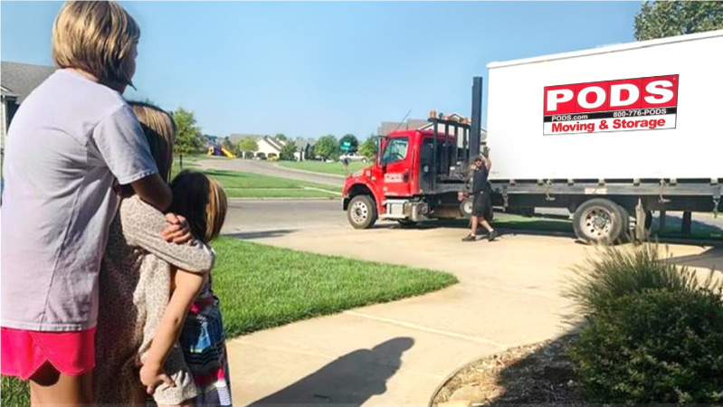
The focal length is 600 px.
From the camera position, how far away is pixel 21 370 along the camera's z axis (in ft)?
6.20

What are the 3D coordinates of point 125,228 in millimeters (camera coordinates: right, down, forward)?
(-776, 82, 1964)

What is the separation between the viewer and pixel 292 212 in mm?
21125

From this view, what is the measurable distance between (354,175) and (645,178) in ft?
23.3

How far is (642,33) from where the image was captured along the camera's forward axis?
26359 millimetres

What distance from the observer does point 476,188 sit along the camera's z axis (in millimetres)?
12570

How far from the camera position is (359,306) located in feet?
20.1

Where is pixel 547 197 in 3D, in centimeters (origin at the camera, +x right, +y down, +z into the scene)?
(410, -13, 1321)

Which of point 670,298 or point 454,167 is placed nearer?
point 670,298

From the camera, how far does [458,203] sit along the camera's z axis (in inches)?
593

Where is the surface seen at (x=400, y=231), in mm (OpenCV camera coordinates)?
(975, 692, 14969)

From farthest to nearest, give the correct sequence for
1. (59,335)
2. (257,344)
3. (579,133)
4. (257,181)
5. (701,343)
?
(257,181), (579,133), (257,344), (701,343), (59,335)

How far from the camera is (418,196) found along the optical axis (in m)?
15.1

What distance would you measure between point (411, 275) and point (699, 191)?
6.67 m

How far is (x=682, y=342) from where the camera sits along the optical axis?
10.6 feet

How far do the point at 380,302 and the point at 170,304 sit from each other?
4469 mm

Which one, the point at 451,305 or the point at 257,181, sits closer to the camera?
the point at 451,305

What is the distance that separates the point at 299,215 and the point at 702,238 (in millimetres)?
11795

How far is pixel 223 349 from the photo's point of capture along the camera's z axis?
2377 mm

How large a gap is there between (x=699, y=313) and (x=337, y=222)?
1458cm

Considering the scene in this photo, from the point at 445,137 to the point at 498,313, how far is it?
9613 mm

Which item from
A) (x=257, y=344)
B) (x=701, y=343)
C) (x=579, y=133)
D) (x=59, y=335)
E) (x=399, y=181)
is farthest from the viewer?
(x=399, y=181)

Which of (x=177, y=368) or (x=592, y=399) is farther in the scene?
(x=592, y=399)
